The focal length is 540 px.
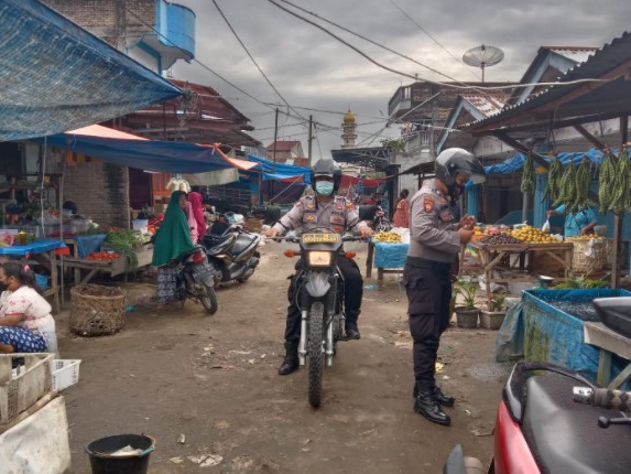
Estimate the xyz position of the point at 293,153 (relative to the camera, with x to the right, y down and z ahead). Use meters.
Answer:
(-2.67, -10.14, 66.52)

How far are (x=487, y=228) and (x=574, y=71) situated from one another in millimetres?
6284

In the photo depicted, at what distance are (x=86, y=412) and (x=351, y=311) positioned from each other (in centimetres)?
243

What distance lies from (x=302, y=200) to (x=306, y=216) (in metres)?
0.20

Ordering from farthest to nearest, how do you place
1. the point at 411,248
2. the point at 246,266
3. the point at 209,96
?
the point at 209,96 → the point at 246,266 → the point at 411,248

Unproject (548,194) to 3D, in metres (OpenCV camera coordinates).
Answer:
(2.81, -0.51, 6.46)

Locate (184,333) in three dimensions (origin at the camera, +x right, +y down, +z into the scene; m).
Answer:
(-1.64, 1.21, 6.89)

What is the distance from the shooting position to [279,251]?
1643 centimetres

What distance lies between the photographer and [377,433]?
4.02 m

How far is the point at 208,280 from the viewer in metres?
7.80

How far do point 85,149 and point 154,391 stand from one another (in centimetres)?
454

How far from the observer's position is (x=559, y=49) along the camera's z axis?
1199 cm

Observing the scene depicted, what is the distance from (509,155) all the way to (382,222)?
5.93m

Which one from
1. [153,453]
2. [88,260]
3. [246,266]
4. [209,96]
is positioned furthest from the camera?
[209,96]

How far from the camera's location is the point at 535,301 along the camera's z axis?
479 centimetres

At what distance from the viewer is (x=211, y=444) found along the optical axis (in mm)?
3848

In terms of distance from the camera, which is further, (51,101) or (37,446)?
(51,101)

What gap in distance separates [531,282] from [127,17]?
502 inches

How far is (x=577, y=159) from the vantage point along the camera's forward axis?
8.15 metres

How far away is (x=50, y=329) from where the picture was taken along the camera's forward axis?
4.99 meters

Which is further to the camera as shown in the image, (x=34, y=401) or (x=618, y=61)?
(x=618, y=61)

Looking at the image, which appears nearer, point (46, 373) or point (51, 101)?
point (46, 373)

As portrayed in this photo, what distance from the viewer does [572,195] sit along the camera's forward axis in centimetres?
581
